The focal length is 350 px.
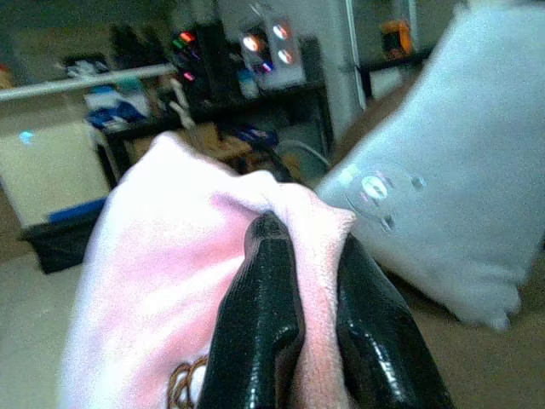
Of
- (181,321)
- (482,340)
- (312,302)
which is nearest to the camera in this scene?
(312,302)

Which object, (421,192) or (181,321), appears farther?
(421,192)

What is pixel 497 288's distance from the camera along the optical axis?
0.35 m

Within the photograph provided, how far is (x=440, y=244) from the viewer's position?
14.05 inches

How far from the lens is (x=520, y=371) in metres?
0.30

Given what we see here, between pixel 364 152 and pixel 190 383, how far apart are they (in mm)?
369

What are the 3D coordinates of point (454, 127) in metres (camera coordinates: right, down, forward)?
(0.202, -0.084, 0.383)

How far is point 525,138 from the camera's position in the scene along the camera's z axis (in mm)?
365

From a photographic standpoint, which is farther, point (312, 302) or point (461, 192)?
point (461, 192)

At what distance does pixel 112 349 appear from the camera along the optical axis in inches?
4.35

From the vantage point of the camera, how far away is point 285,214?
3.28 inches

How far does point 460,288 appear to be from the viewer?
1.157ft

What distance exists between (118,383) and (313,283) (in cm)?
7.8

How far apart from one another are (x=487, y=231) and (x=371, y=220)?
11.6 centimetres

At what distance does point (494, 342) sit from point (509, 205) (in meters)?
0.14

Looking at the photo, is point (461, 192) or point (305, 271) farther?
point (461, 192)

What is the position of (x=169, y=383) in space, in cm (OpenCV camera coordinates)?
(-3.1, 5.3, 10.1)

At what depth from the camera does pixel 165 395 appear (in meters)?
0.10

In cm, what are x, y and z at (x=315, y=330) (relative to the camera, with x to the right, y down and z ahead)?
(0.7, 2.2, 6.0)

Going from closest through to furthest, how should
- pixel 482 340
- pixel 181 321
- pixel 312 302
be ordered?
pixel 312 302 → pixel 181 321 → pixel 482 340

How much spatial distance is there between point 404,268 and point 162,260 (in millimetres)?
318

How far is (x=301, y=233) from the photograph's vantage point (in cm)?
7.4
